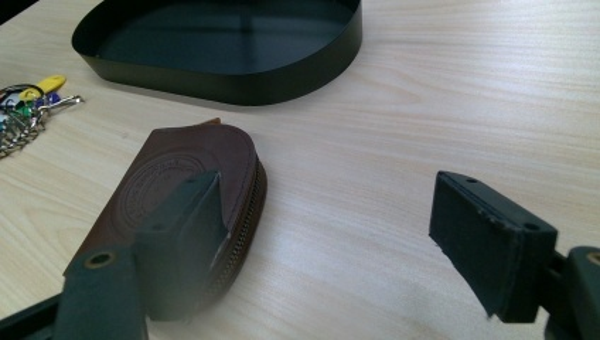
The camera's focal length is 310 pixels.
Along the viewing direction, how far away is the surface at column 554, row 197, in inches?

5.8

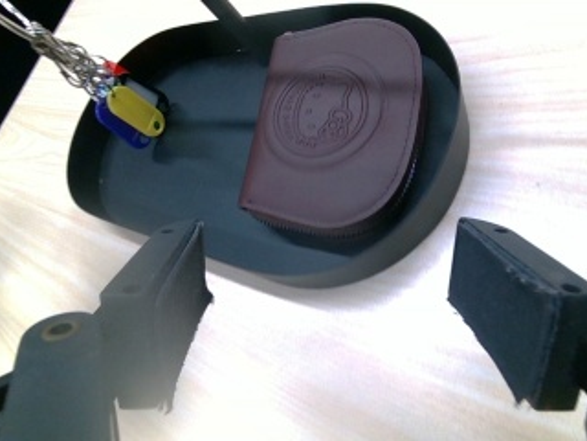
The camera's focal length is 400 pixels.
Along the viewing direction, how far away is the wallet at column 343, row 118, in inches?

7.3

